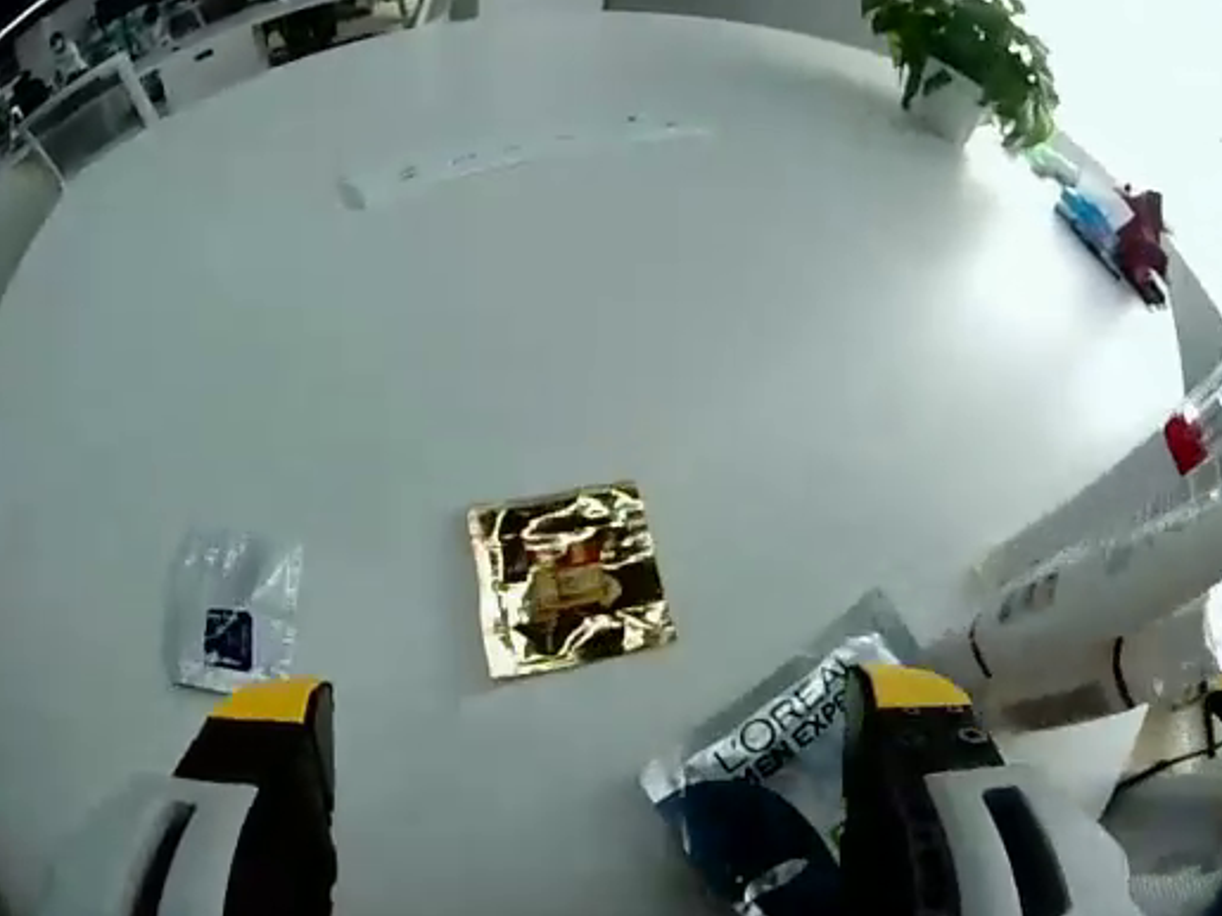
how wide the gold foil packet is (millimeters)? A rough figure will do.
About 62 millimetres, judging by the image.
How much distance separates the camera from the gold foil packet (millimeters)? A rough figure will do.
It's about 167 millimetres away.
